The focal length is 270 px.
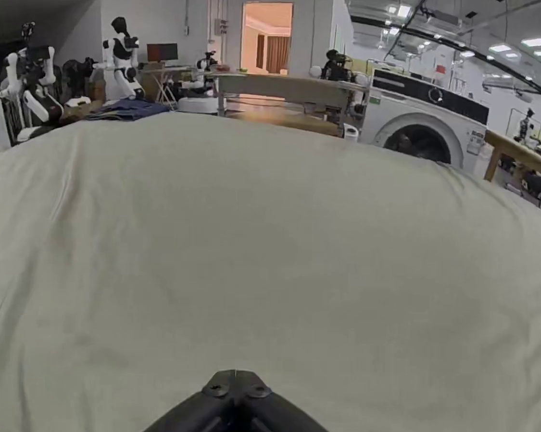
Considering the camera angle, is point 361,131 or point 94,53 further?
point 94,53

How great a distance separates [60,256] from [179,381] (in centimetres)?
20.5

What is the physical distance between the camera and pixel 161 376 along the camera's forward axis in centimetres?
15.6

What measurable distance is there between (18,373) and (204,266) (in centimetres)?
20.0

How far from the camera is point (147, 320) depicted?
0.638 ft

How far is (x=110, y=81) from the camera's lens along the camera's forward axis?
3.87 m

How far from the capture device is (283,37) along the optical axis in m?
5.83

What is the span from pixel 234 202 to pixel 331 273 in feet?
0.57

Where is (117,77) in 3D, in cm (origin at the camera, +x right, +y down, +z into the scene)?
(-197.5, -196.6, 303.1)

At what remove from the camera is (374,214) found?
40.6 centimetres

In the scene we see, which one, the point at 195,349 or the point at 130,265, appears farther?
the point at 130,265

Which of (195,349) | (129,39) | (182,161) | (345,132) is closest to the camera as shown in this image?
(195,349)

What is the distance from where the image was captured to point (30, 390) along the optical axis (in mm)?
114

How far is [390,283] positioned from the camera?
27.1cm

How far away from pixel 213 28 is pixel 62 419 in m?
6.61

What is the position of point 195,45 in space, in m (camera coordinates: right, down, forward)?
(-1.490, -3.774, 5.115)

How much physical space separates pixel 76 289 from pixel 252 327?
17.1 centimetres

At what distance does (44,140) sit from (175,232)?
729 millimetres

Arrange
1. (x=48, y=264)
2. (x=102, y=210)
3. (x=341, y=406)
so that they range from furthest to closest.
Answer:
(x=102, y=210), (x=48, y=264), (x=341, y=406)

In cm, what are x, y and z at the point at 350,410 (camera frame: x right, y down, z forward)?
(6.0, 13.0, 15.1)

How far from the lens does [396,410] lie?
0.15 metres

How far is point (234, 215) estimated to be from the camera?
1.152 feet

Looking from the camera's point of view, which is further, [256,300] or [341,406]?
[256,300]
